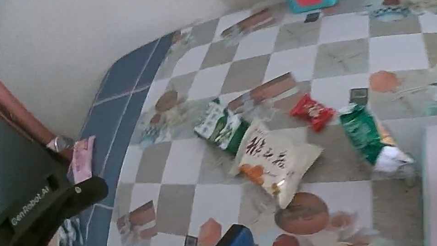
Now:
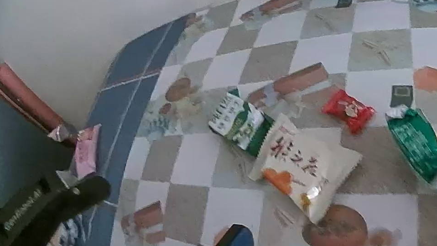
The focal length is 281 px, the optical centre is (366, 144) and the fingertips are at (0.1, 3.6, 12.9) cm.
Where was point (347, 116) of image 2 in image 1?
[310, 117]
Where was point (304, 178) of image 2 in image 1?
[274, 170]
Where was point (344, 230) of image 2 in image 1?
[309, 214]
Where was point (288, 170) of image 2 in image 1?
[260, 164]
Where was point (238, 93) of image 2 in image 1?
[219, 101]
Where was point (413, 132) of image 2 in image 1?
[359, 125]
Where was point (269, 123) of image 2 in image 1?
[245, 126]
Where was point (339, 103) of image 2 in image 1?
[304, 106]
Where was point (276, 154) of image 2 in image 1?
[251, 151]
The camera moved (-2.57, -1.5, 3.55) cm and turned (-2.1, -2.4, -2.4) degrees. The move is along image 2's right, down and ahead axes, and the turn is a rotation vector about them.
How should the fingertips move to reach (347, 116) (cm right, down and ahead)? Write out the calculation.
In image 1: (310, 117)
Lens distortion: small
Corrected for the turn = (310, 117) rotated by (2.1, 2.4, 2.4) degrees = (323, 105)
Disparity in x = 323 − 347 = -24 px
Pixels from centre = 323 − 366 = -43 px
Depth = (focal length × move right − pixels from centre × move ahead) / disparity = (281 × (-2.57) − (-43) × 3.55) / (-24) = (-722.17 − (-152.65)) / (-24) = -569.52 / (-24) = 23.7 cm
Right of the camera = (x − centre x) × depth / focal length = (347 − 366) × 23.7 / 281 = -1.6 cm
Down from the camera = (y − centre y) × depth / focal length = (116 − 144) × 23.7 / 281 = -2.4 cm
From the fingertips = (right, down, depth) − fingertips = (-1.6, -2.4, 23.7) − (0.1, 3.6, 12.9) = (-1.7, -6.0, 10.8) cm
Would the fingertips close on that exact spot? no
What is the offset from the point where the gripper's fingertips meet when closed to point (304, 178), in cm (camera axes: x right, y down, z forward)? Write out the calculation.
In image 1: (274, 170)
Lens distortion: small
Corrected for the turn = (274, 170) rotated by (2.1, 2.4, 2.4) degrees = (286, 156)
Disparity in y = 156 − 178 = -22 px
Pixels from centre = 156 − 144 = 12 px
Depth = (focal length × move down − pixels from centre × move ahead) / disparity = (281 × (-1.5) − 12 × 3.55) / (-22) = (-421.5 − 42.6) / (-22) = -464.1 / (-22) = 21.1 cm
Right of the camera ≈ -4.8 cm
Down from the camera ≈ 2.6 cm
From the fingertips = (right, down, depth) − fingertips = (-4.8, 2.6, 21.1) − (0.1, 3.6, 12.9) = (-4.9, -1.0, 8.2) cm
Would the fingertips close on that exact spot? no
